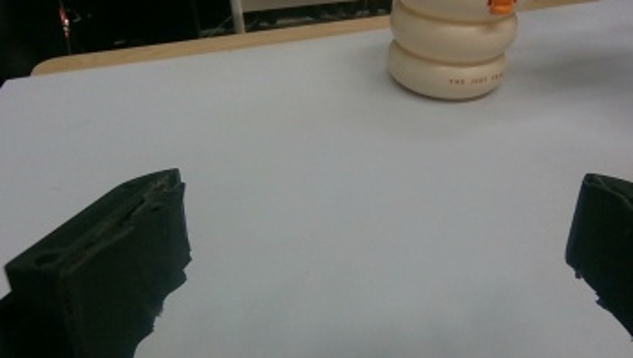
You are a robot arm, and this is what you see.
Give the depth of the holder located at (456,31) relative to the camera. Measure in centimeters. No need to be exact. Don't use digits.
=> Twenty-eight centimetres.
Which one is more distant from the lens: the spot at (451,98) or the spot at (127,190)?
=> The spot at (451,98).
How much distance separates the camera from the spot at (425,0) in centimeters? No need to be exact. Don't use digits.
=> Twenty-eight centimetres.
Pick the farther one: the spot at (292,49) or the spot at (188,111).
=> The spot at (292,49).
